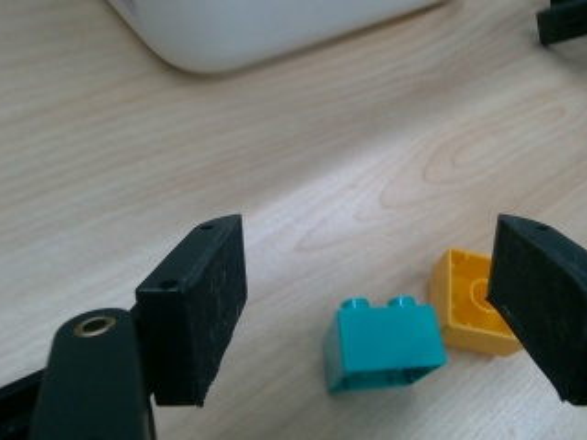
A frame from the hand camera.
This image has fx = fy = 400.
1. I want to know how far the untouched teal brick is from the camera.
Close to 11.8 cm.
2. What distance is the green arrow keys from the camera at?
I can't find the green arrow keys in this picture.
